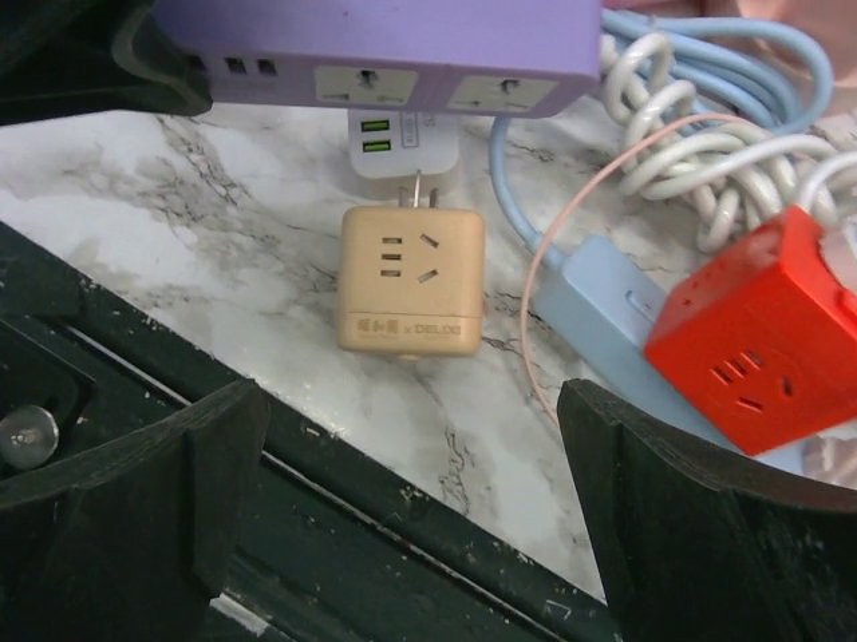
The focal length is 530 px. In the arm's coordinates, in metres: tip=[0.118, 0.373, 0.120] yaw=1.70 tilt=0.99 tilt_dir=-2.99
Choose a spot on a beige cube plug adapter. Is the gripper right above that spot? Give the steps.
Beige cube plug adapter: pixel (411, 270)
Spot straight below the gripper: (428, 389)
Gap right in the image ≈ -0.003 m
Gap up in the image ≈ 0.046 m
Image right, in the arm's axes = (cos(yaw), sin(yaw)) = (cos(1.70), sin(1.70)) = (-0.129, 0.992)
Image up, in the arm's axes = (-sin(yaw), cos(yaw)) = (-0.992, -0.129)
Move = gap right × image right + gap up × image up = -0.003 × (-0.129, 0.992) + 0.046 × (-0.992, -0.129) = (-0.045, -0.009) m
Target = tip + move = (0.118, 0.373) + (-0.045, -0.009) = (0.073, 0.364) m
Length of the move = √((-0.045)² + (-0.009)²) = 0.046 m
Lined up (within 0.02 m)? 0.046 ≥ 0.02, so no
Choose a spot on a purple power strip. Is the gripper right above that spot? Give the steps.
Purple power strip: pixel (518, 59)
Spot straight below the gripper: (428, 389)
Gap right in the image ≈ 0.035 m
Gap up in the image ≈ 0.104 m
Image right, in the arm's axes = (cos(yaw), sin(yaw)) = (cos(1.70), sin(1.70)) = (-0.129, 0.992)
Image up, in the arm's axes = (-sin(yaw), cos(yaw)) = (-0.992, -0.129)
Move = gap right × image right + gap up × image up = 0.035 × (-0.129, 0.992) + 0.104 × (-0.992, -0.129) = (-0.108, 0.021) m
Target = tip + move = (0.118, 0.373) + (-0.108, 0.021) = (0.010, 0.394) m
Length of the move = √((-0.108)² + 0.021²) = 0.110 m
Lined up (within 0.02 m)? 0.110 ≥ 0.02, so no
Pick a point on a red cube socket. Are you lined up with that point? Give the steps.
Red cube socket: pixel (754, 337)
Spot straight below the gripper: (428, 389)
Gap right in the image ≈ 0.111 m
Gap up in the image ≈ 0.016 m
Image right, in the arm's axes = (cos(yaw), sin(yaw)) = (cos(1.70), sin(1.70)) = (-0.129, 0.992)
Image up, in the arm's axes = (-sin(yaw), cos(yaw)) = (-0.992, -0.129)
Move = gap right × image right + gap up × image up = 0.111 × (-0.129, 0.992) + 0.016 × (-0.992, -0.129) = (-0.030, 0.108) m
Target = tip + move = (0.118, 0.373) + (-0.030, 0.108) = (0.088, 0.481) m
Length of the move = √((-0.030)² + 0.108²) = 0.112 m
Lined up (within 0.02 m)? 0.112 ≥ 0.02, so no
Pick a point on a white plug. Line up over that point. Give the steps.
White plug: pixel (394, 146)
Spot straight below the gripper: (428, 389)
Gap right in the image ≈ -0.012 m
Gap up in the image ≈ 0.106 m
Image right, in the arm's axes = (cos(yaw), sin(yaw)) = (cos(1.70), sin(1.70)) = (-0.129, 0.992)
Image up, in the arm's axes = (-sin(yaw), cos(yaw)) = (-0.992, -0.129)
Move = gap right × image right + gap up × image up = -0.012 × (-0.129, 0.992) + 0.106 × (-0.992, -0.129) = (-0.104, -0.026) m
Target = tip + move = (0.118, 0.373) + (-0.104, -0.026) = (0.014, 0.347) m
Length of the move = √((-0.104)² + (-0.026)²) = 0.107 m
Lined up to begin with (within 0.02 m)? 0.107 ≥ 0.02, so no
